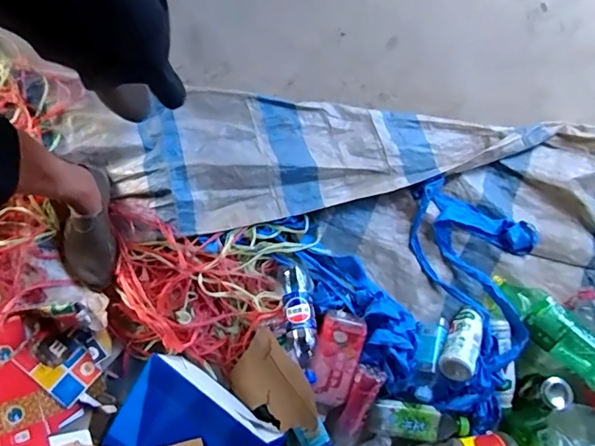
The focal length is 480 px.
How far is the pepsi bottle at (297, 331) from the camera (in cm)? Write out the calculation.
Endpoints: (298, 265), (311, 383)
Physical size ≈ 24.4 cm
Apparent size = √((311 − 298)² + (383 − 265)²) = 119 px
Depth = focal length × physical size / apparent size = 480 × 24.4 / 119 = 98.4 cm
